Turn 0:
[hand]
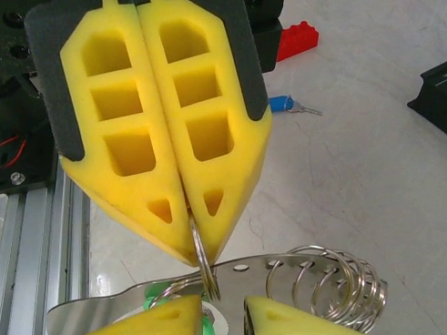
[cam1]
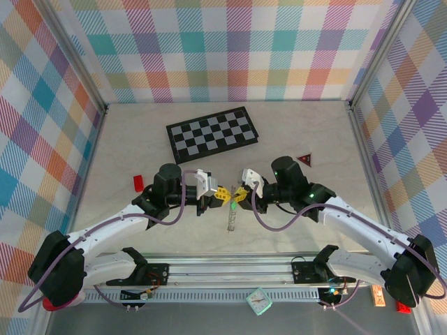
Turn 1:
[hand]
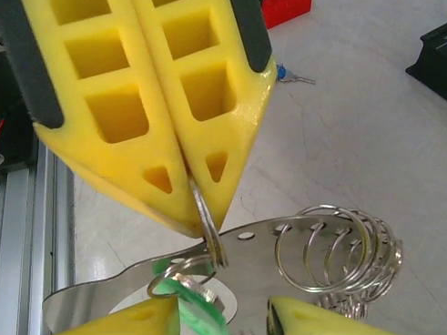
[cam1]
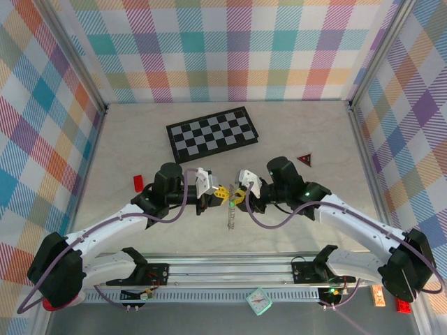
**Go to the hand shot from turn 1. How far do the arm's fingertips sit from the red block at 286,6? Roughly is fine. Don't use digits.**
forty-two centimetres

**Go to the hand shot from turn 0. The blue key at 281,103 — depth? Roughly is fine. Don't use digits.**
forty centimetres

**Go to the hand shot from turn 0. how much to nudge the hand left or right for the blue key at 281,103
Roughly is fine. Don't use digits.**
right: seven centimetres

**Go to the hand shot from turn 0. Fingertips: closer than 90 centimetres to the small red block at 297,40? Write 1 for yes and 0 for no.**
1

